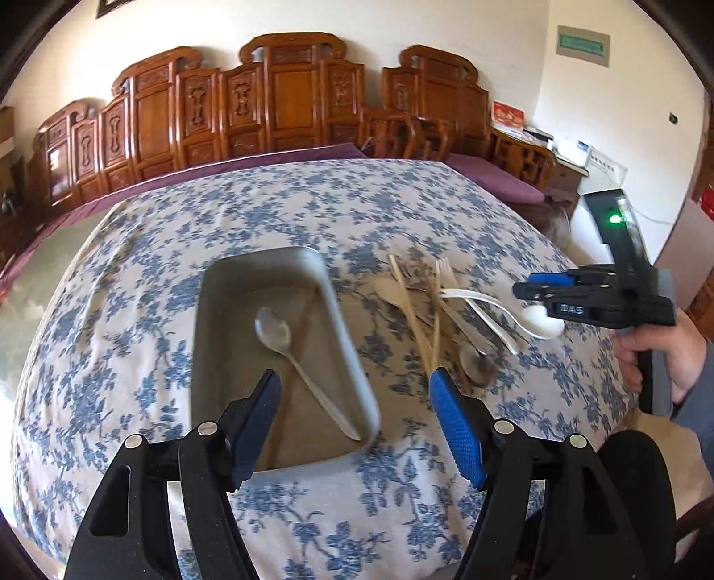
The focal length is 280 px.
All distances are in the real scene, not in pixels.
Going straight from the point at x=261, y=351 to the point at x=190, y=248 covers 0.237 m.
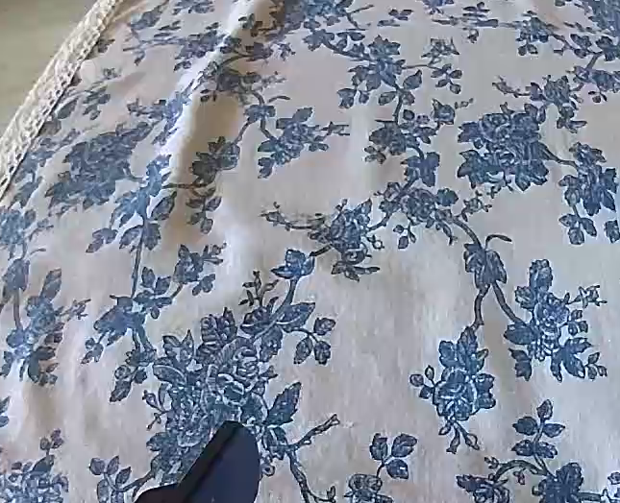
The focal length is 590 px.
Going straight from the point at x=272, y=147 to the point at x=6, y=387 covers 0.185 m.
